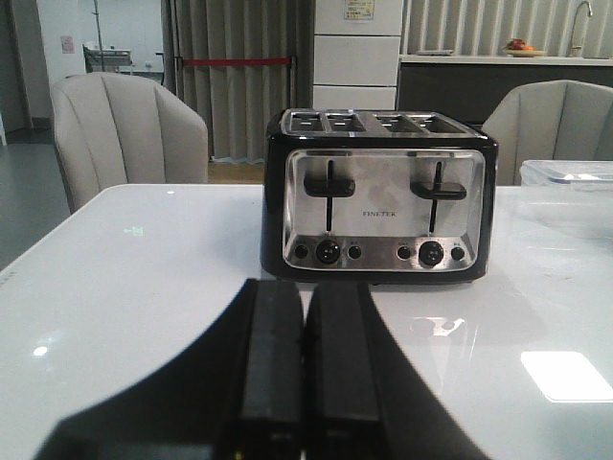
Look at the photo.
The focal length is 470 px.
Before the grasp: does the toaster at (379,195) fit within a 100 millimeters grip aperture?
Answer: No.
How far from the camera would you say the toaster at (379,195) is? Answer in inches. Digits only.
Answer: 20.2
